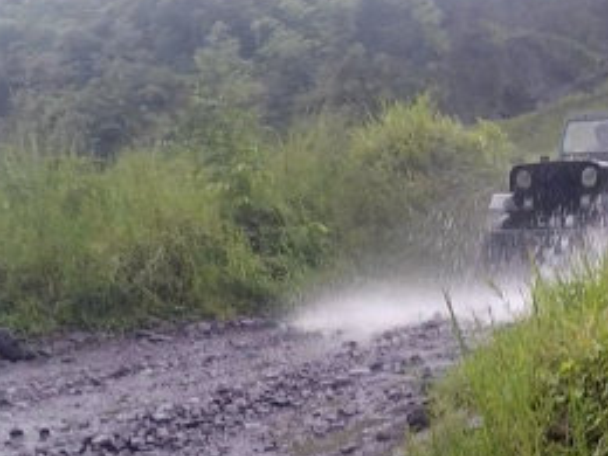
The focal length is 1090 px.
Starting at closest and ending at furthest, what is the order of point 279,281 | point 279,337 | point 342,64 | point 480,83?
point 279,337 → point 279,281 → point 342,64 → point 480,83

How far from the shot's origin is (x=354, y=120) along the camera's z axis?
1418 cm

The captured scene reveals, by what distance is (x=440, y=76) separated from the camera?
2315 centimetres

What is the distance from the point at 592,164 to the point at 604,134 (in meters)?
2.32

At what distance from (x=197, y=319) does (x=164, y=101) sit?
10.9 meters

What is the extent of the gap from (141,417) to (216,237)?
4.30 m

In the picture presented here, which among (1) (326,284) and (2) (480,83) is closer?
(1) (326,284)

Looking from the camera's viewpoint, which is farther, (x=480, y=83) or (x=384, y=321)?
(x=480, y=83)

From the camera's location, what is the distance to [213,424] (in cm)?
571

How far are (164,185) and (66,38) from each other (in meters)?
15.0

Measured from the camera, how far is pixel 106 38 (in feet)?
80.3

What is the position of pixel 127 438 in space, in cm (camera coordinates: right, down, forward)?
(-83, 101, 559)

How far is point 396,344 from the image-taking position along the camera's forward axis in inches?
284

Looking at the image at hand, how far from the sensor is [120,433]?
225 inches

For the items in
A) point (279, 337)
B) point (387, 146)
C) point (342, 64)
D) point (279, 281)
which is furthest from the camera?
point (342, 64)

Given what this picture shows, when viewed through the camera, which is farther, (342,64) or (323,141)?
(342,64)

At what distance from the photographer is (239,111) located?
12.2 metres

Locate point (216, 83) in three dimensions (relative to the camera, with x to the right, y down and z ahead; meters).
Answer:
(-1.38, -2.37, 17.97)

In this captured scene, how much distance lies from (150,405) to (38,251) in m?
4.19

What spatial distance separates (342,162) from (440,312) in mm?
3538

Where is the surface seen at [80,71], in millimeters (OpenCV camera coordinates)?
(-4578, -3312, 23614)

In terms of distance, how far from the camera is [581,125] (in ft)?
34.4

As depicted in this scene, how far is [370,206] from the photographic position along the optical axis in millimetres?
11229
